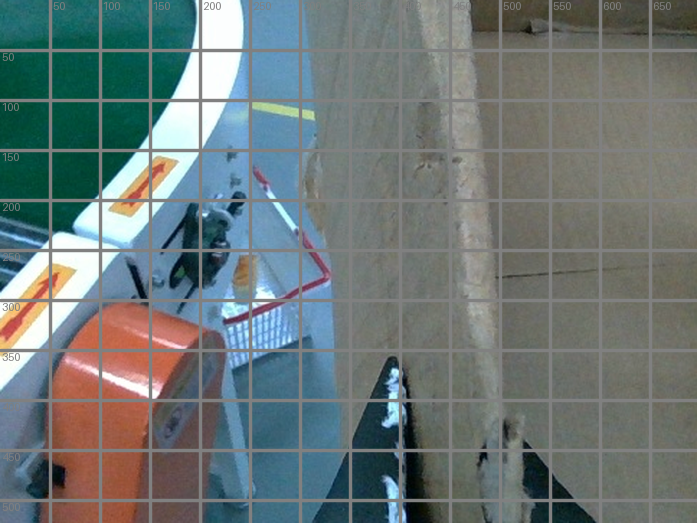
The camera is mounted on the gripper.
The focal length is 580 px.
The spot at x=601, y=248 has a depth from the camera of 289 millimetres.
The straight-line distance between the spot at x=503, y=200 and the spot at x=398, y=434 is 235 millimetres.
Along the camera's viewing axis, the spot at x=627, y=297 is 280 millimetres out.
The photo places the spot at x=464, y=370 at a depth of 69 millimetres.
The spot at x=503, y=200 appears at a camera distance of 290 millimetres.
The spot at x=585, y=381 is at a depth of 258 millimetres.
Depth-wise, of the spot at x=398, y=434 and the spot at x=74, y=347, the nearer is the spot at x=398, y=434.
